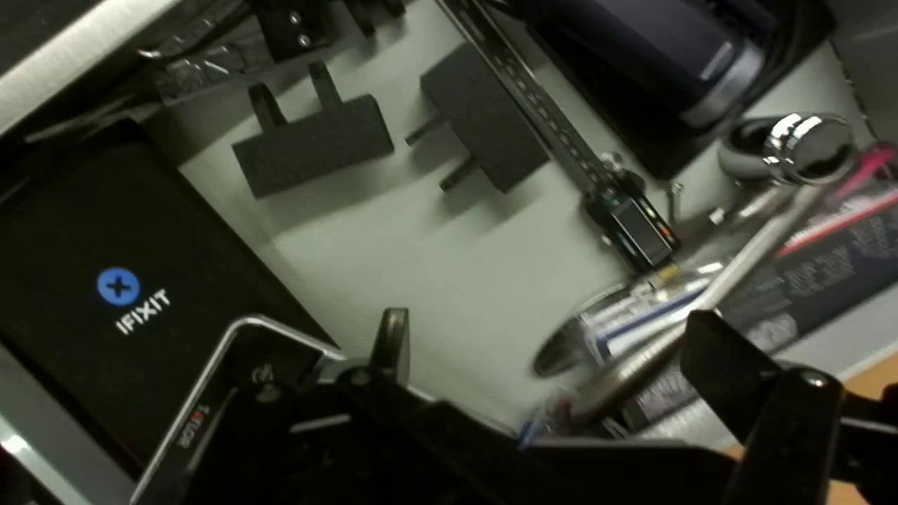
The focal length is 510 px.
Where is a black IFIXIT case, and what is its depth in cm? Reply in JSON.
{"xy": [105, 231], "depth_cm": 27.4}
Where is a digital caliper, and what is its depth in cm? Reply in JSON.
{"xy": [635, 231], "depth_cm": 30.2}
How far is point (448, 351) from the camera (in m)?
0.334
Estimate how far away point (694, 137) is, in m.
0.303
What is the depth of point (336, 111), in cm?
26.3
